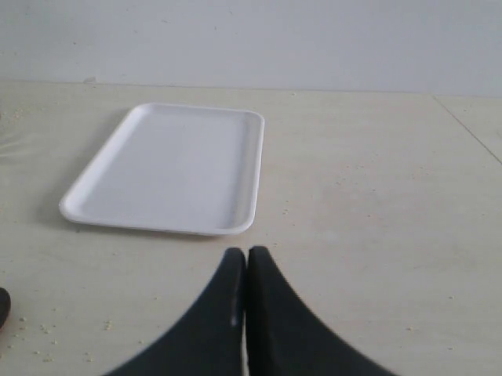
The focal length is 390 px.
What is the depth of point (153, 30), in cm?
61.2
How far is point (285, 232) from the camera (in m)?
0.387
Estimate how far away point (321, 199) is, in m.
0.434
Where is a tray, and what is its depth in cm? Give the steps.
Position in the image: (176, 168)
Opposite edges: (92, 160), (258, 175)
Apparent size = sqrt((258 - 92)^2 + (175 - 160)^2) = 167 px
Physical size: about 19.7 cm
Distance from the camera = focal length * physical size / apparent size = 390 * 19.7 / 167 = 46.0 cm
